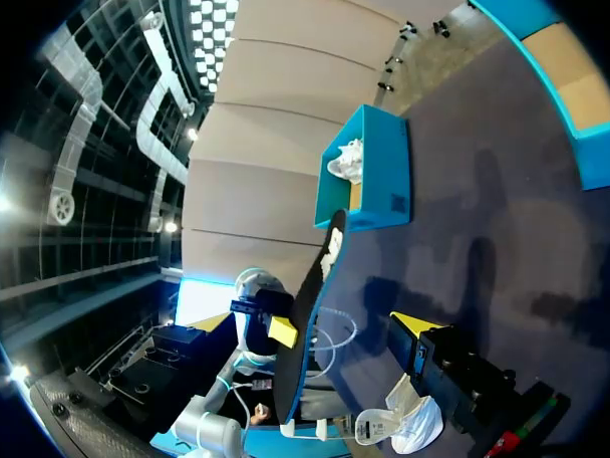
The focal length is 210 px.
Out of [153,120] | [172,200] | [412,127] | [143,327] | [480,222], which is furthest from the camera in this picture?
[172,200]

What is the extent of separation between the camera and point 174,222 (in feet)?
17.823

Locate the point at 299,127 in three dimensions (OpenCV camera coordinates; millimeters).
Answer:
(-65, -1077, 2052)

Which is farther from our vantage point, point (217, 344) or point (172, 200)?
point (172, 200)

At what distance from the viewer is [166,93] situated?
355.3 centimetres

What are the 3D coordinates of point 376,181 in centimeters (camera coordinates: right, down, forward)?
(15.9, -10.8, 44.6)

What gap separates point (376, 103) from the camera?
208.2cm

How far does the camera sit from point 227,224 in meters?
1.910

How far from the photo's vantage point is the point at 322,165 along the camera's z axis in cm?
81.3

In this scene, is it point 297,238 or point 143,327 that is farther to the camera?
point 143,327

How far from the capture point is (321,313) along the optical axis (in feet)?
3.238

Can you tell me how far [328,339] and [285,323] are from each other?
29.27 inches

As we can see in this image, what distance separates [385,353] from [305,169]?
1713 millimetres

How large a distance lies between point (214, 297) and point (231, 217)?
0.771m

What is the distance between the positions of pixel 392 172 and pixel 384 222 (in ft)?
0.427

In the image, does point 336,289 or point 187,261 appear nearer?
point 336,289

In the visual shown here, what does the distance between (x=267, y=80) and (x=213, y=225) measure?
1.608 metres

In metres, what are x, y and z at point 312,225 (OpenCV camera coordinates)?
(0.073, -0.034, 2.060)

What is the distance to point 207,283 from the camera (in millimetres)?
1795

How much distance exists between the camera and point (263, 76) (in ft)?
5.880

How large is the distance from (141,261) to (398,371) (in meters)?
6.228

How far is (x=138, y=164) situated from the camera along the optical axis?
12.326ft

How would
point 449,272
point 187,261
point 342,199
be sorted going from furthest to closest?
point 187,261, point 342,199, point 449,272
